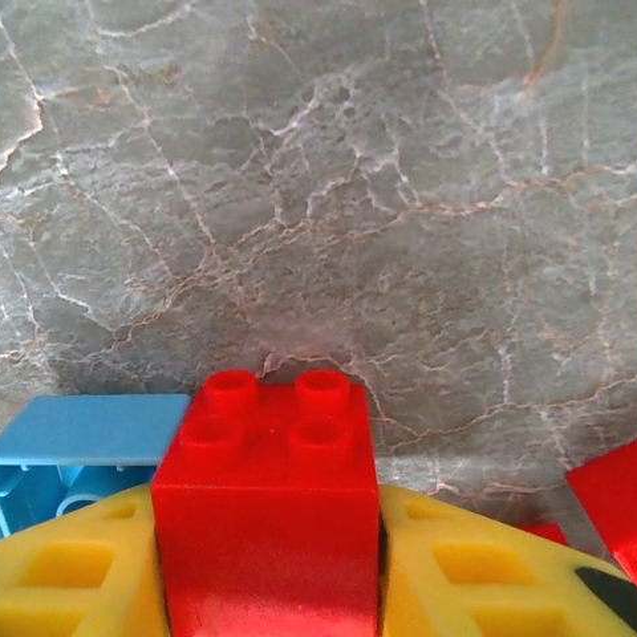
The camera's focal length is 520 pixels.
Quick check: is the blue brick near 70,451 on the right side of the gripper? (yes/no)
No.

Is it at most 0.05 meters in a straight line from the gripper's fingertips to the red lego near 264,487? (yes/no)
Yes.

